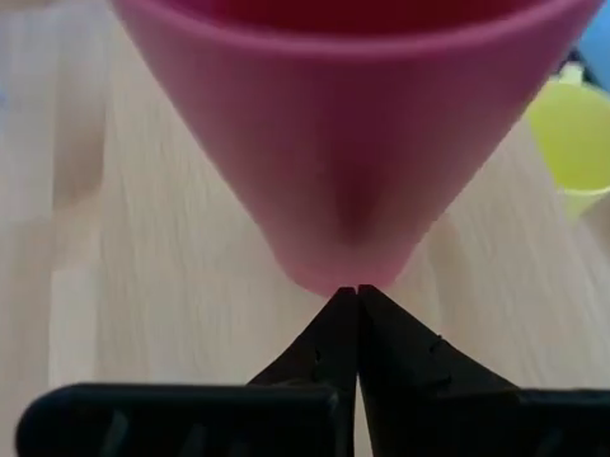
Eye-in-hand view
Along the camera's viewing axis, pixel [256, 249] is 17.3 centimeters out.
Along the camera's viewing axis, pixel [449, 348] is 6.9 centimeters out.
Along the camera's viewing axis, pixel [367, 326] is 8.6 centimeters out.
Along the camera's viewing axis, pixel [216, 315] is 16.3 centimeters out.
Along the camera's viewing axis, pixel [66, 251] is 34.0 centimeters out.
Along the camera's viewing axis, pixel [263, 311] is 16.2 centimeters out.
